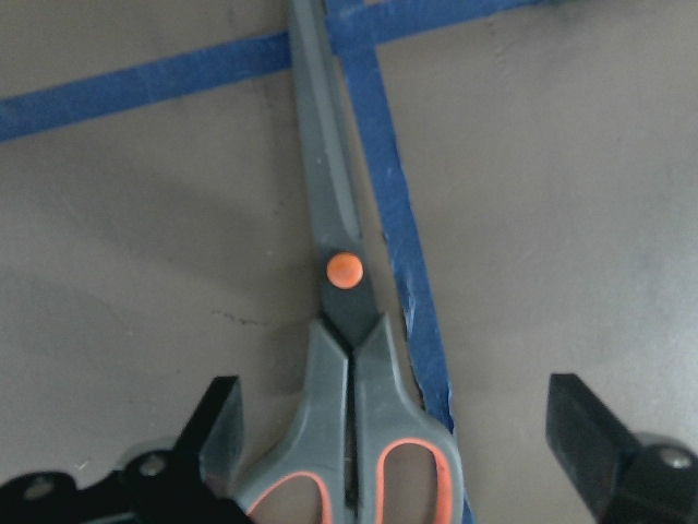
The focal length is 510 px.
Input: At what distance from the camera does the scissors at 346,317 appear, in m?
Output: about 0.155 m
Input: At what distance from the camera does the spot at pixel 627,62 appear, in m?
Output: about 0.148 m
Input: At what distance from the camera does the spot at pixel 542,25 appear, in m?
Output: about 0.143 m
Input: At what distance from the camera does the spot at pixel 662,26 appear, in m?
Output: about 0.146 m
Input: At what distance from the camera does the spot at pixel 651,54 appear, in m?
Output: about 0.148 m
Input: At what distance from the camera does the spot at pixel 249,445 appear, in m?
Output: about 0.164 m
